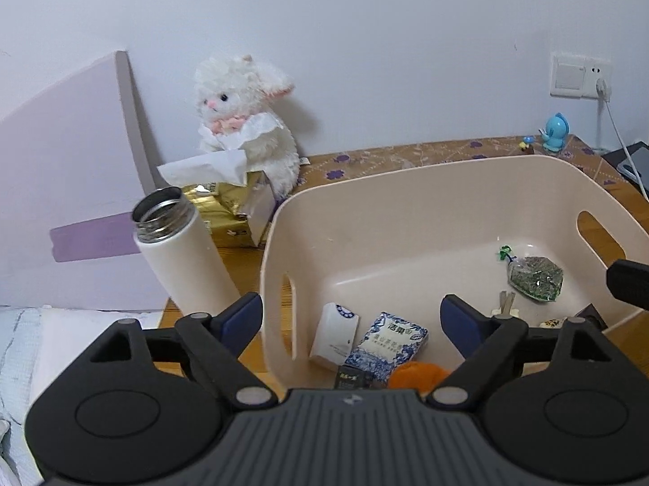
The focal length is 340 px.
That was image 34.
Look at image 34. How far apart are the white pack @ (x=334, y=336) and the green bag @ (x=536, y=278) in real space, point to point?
about 20.7 centimeters
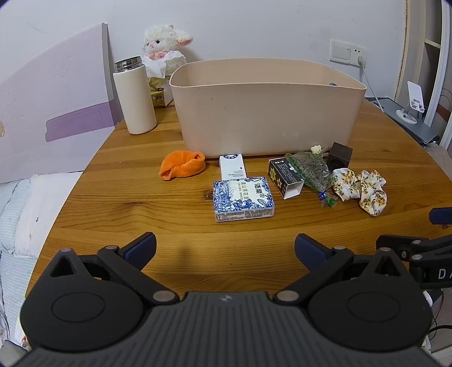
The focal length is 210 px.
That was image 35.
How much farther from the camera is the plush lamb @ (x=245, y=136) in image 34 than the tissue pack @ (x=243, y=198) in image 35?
21.2 centimeters
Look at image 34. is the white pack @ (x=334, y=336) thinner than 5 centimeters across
yep
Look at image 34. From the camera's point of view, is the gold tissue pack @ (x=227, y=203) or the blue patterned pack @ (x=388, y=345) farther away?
the gold tissue pack
